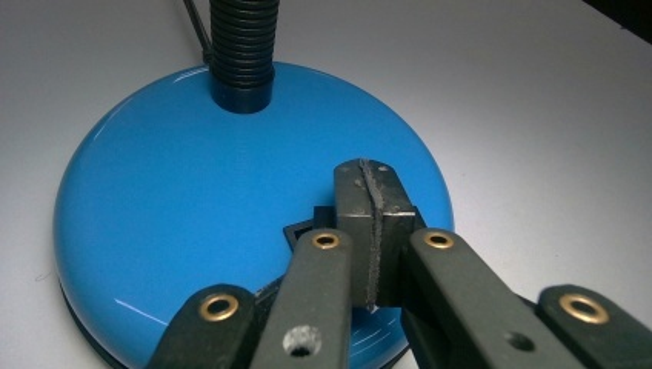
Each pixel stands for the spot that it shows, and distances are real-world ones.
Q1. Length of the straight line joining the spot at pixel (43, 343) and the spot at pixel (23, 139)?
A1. 3.4 in

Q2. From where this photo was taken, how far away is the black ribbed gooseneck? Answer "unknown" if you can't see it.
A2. 4.3 in

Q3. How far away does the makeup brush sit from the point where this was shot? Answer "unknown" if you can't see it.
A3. unknown

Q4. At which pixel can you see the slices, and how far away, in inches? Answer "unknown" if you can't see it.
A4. unknown

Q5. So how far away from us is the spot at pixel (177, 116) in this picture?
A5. 4.8 in

